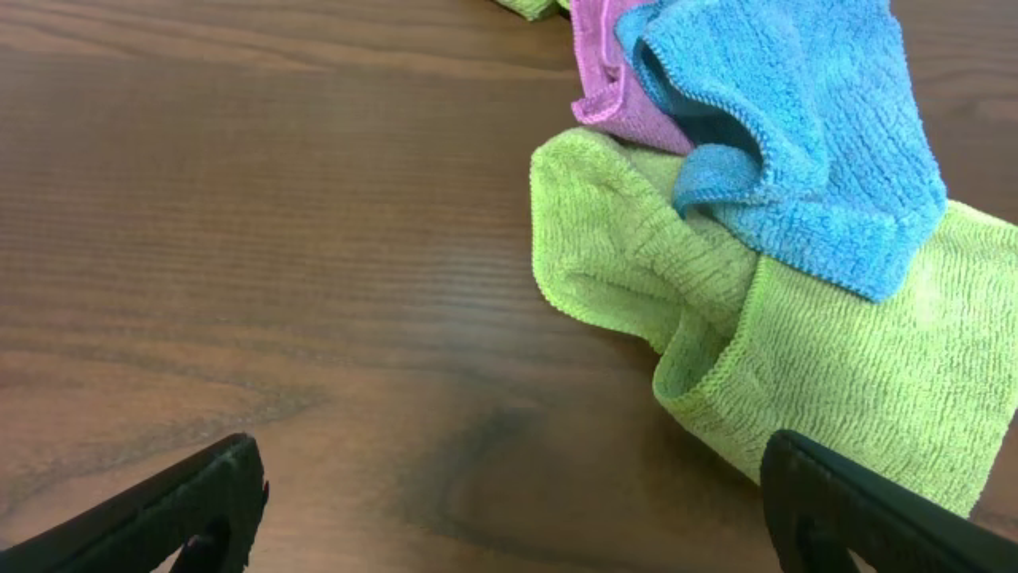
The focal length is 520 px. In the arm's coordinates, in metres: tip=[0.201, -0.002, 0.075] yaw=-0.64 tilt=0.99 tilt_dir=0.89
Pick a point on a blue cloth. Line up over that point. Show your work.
Blue cloth: pixel (775, 74)
Going straight down, the gripper lands at: (489, 531)
Gap right in the image ~ 0.101 m
Gap up in the image ~ 0.145 m
Image right, in the arm's axes = (cos(yaw), sin(yaw)) = (cos(-0.64), sin(-0.64)) = (0.802, -0.597)
Image up, in the arm's axes = (-sin(yaw), cos(yaw)) = (0.597, 0.802)
Move = gap right * image right + gap up * image up = 0.101 * (0.802, -0.597) + 0.145 * (0.597, 0.802) = (0.168, 0.056) m
Target = tip + move = (0.201, -0.002) + (0.168, 0.056) = (0.369, 0.054) m
Length of the move = sqrt(0.168**2 + 0.056**2) = 0.177 m
Lined up already (within 0.02 m)? 0.177 >= 0.02, so no
